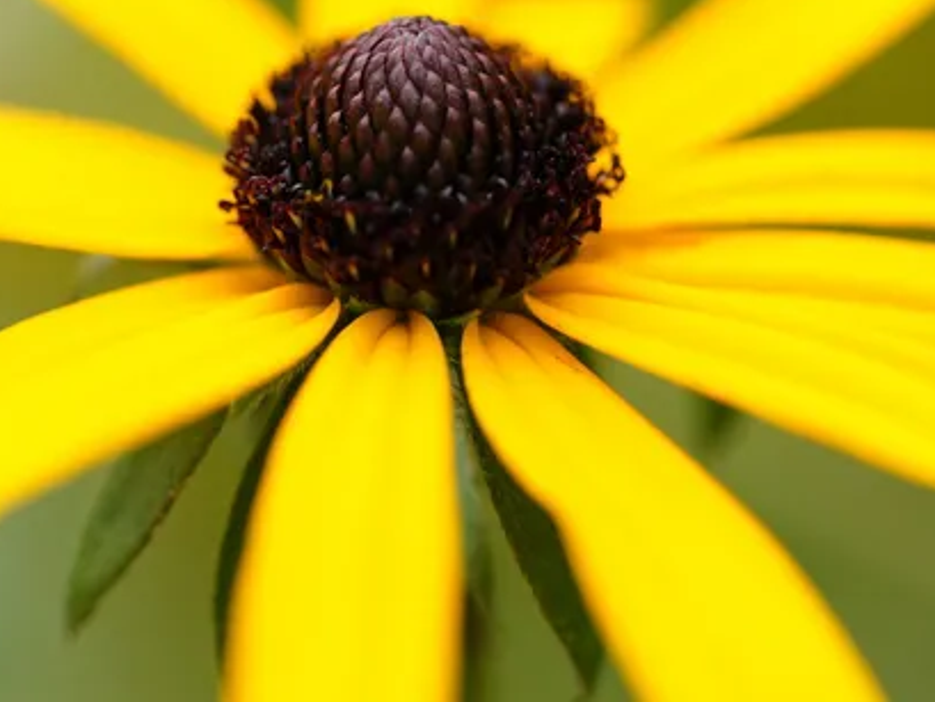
Give the depth of the flower disc floret relative to the camera. -> 119 mm
More than 210 mm between the camera and the green leaf at column 542, row 563? Return a boolean. -> false
In this image, is the surface at column 296, row 444 over 200 mm away from the camera? Return a boolean. -> false
Give me the range from the camera to the surface at column 778, row 467. -> 167 mm
Judging by depth only, is the surface at column 437, row 568 nearer to the viewer than the surface at column 353, row 286? Return a boolean. -> true
